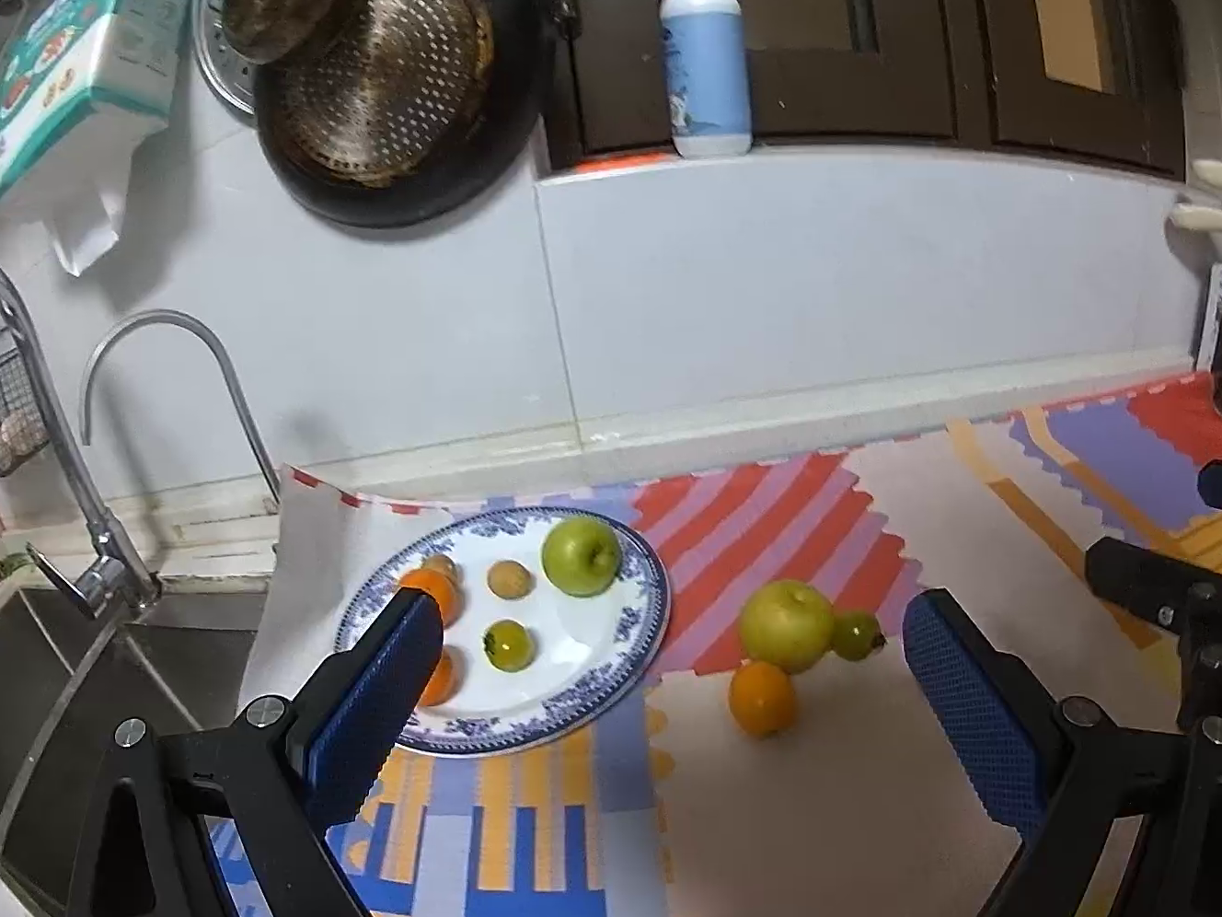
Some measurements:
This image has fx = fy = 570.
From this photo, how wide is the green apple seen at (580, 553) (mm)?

roughly 51 mm

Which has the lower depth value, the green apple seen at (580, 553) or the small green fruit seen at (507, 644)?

the small green fruit

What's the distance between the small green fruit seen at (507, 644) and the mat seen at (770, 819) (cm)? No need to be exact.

roughly 17 cm

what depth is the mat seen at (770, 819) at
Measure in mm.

roughly 203 mm

